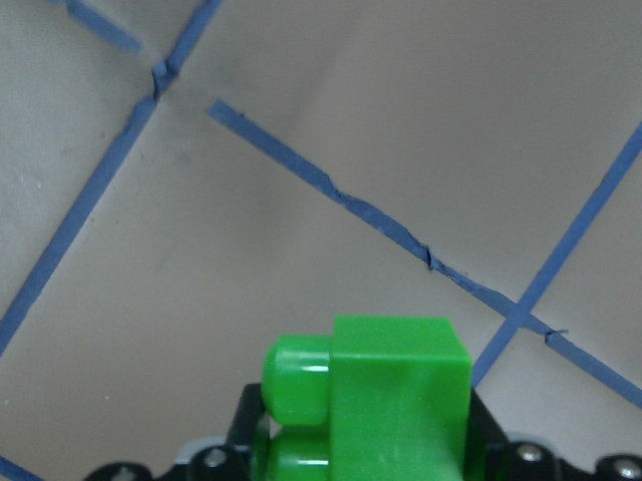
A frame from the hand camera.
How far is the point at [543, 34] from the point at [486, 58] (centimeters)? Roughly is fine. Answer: About 3cm
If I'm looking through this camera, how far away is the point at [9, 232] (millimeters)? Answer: About 253mm
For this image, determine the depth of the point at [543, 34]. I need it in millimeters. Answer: About 255mm
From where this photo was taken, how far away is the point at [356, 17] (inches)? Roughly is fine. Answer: About 10in
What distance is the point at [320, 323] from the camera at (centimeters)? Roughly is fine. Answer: About 27cm
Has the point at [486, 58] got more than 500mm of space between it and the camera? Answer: No
